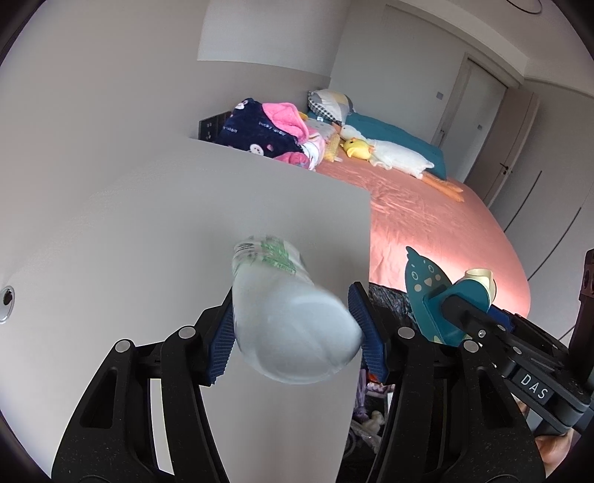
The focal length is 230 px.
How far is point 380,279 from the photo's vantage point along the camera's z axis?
1003 millimetres

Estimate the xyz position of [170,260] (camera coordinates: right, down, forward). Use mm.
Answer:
(-158, 29, 253)

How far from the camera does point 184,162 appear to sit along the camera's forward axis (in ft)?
1.421

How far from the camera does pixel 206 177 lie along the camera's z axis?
1.324 feet

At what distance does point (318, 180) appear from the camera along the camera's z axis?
0.485 metres

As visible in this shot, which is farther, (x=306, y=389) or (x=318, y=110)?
(x=318, y=110)

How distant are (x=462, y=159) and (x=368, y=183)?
3678 mm

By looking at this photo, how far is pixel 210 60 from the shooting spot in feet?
1.445

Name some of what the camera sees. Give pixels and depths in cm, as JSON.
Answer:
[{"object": "white tabletop", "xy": [185, 229], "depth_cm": 29.6}]

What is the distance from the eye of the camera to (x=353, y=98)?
2468 mm

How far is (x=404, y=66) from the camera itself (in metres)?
2.031

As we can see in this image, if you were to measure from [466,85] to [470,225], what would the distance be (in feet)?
11.251

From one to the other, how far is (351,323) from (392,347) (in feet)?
0.068

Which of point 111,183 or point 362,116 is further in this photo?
point 362,116

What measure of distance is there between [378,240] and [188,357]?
936 millimetres

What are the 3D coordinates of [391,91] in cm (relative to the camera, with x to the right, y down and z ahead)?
(118.3, -183.5, 228.9)

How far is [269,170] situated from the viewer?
472 millimetres

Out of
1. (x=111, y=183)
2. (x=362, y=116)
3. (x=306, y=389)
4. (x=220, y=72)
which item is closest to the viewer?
(x=306, y=389)
